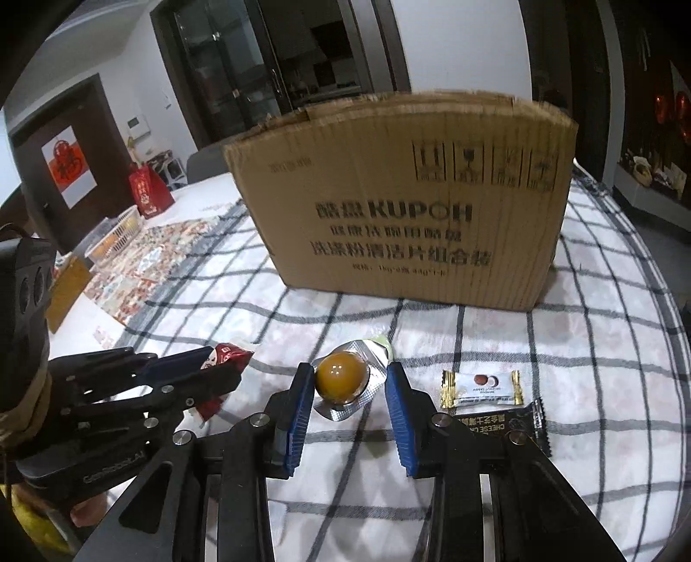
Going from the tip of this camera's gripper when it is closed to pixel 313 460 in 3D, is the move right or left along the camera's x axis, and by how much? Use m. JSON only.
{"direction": "left", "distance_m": 0.025}

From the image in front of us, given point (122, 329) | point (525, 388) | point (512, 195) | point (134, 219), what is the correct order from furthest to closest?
point (134, 219), point (122, 329), point (525, 388), point (512, 195)

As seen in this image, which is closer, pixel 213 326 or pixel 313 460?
pixel 313 460

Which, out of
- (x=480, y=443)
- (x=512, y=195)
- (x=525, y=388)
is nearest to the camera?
(x=480, y=443)

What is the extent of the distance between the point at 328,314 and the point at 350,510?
15.9 cm

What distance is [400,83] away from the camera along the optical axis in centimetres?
95.0

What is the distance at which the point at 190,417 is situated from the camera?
185 millimetres

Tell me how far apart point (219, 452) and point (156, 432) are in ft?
0.140

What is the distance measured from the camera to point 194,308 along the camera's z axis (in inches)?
11.28

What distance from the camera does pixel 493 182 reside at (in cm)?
11.9

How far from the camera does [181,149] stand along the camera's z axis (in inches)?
61.55

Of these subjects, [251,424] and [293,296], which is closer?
[251,424]

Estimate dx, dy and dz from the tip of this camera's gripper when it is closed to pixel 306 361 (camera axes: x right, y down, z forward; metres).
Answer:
(-0.035, 0.014, 0.075)

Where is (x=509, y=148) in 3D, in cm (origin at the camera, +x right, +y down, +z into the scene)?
(8.1, -7.5, 10.1)

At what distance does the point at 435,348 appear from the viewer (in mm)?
187

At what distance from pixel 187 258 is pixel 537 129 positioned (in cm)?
46.8

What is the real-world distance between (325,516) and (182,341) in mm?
232

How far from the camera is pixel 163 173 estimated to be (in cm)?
155.0

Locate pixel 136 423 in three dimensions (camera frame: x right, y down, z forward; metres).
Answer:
(-0.088, 0.052, 0.075)

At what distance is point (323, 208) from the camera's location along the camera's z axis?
174mm

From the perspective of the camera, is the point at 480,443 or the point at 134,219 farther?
the point at 134,219

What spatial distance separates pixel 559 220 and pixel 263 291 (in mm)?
271

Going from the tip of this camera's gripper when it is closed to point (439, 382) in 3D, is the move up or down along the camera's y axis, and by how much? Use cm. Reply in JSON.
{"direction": "down", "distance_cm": 2.2}

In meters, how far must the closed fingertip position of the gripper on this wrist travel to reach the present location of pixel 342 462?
0.070

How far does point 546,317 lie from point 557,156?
0.135m

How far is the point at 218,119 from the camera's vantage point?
143.9 cm

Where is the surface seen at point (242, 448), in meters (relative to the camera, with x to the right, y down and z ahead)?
(-0.030, 0.043, 0.062)
